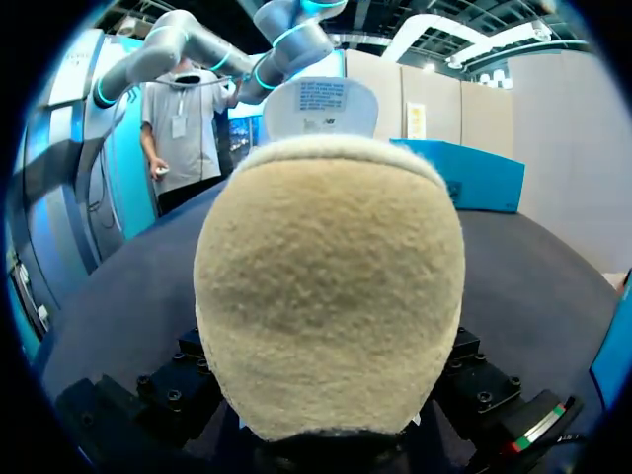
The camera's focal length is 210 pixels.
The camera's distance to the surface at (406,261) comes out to 45 millimetres.
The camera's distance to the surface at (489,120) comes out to 1492 millimetres.
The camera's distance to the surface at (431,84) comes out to 1645 millimetres.
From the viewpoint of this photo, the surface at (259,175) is 46 millimetres away.
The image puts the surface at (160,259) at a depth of 223 millimetres.
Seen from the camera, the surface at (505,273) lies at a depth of 185 millimetres.
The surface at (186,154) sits 686 millimetres from the camera.
